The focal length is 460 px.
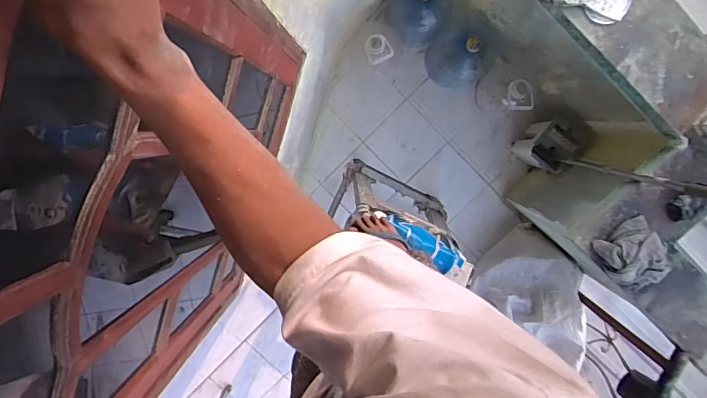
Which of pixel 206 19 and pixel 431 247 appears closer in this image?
pixel 206 19

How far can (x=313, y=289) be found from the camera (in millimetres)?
343

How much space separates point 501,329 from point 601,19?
1.193 meters

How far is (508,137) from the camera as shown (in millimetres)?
1979

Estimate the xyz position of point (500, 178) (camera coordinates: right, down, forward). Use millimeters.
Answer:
(657, -91, 2048)

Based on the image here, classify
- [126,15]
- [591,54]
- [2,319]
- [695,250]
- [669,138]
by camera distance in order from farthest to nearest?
1. [695,250]
2. [591,54]
3. [669,138]
4. [2,319]
5. [126,15]

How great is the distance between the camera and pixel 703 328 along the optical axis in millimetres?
1133

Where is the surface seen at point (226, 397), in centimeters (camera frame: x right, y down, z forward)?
(-63.7, 99.9, 229.7)

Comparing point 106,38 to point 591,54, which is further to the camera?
point 591,54

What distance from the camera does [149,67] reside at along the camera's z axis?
0.280 meters

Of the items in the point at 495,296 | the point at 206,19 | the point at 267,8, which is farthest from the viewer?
the point at 495,296

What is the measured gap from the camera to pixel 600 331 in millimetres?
1650

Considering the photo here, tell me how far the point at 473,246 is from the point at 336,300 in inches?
78.79

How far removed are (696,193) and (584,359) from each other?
936 mm

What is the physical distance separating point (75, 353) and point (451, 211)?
192.7cm

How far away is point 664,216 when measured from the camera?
3.860 ft

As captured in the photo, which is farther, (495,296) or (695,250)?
(695,250)

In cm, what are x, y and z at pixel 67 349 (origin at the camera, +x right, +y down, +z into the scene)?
(-32.2, 16.9, 51.6)

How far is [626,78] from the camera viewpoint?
1219 millimetres

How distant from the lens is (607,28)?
1198 millimetres

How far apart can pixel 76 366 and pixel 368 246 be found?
1.391ft

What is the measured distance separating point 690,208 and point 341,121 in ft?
4.725

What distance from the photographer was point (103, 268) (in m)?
1.350
